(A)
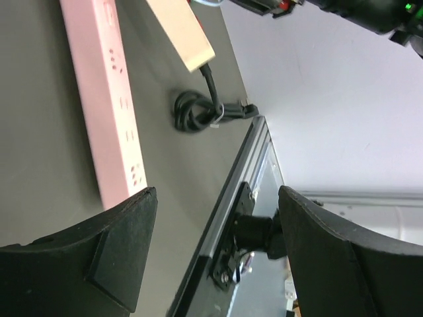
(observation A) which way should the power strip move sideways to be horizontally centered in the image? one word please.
right
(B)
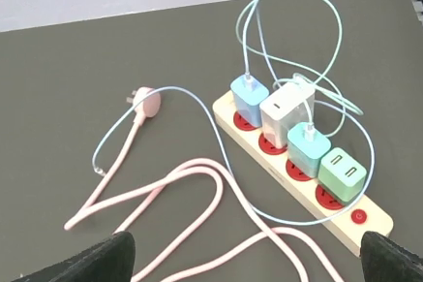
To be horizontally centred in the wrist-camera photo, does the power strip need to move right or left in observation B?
left
